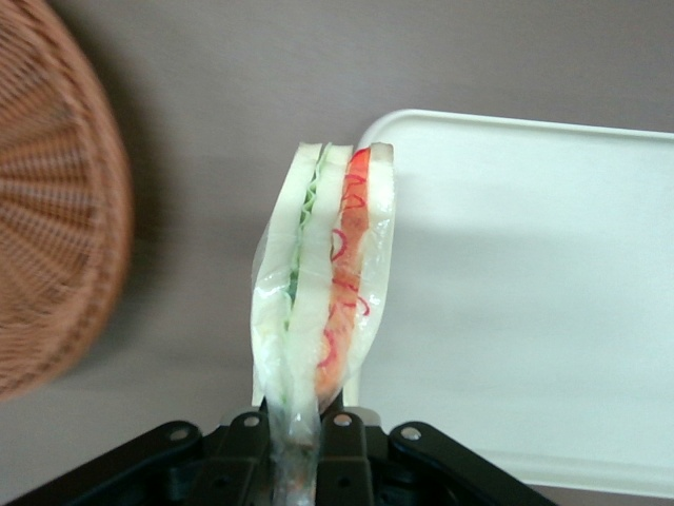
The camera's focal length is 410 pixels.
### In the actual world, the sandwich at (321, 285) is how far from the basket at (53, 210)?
9.2 inches

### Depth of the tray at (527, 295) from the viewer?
11.4 inches

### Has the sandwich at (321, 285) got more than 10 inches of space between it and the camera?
no

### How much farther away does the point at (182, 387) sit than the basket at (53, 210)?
1.9 inches

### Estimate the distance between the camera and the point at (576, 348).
11.7 inches

